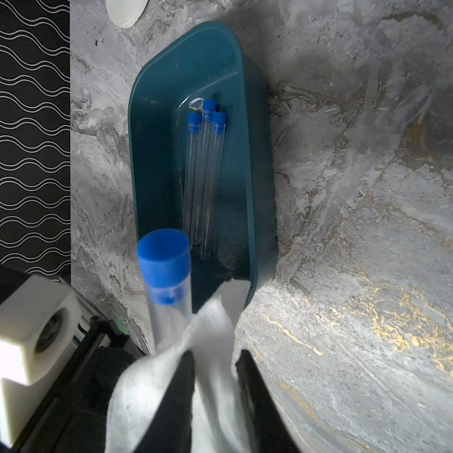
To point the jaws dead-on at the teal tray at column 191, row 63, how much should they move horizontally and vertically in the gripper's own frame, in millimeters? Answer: left by 29 mm / up by 108 mm
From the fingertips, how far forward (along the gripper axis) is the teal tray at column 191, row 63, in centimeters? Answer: 24.2 cm
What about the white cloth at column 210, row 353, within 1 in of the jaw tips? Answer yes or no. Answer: yes
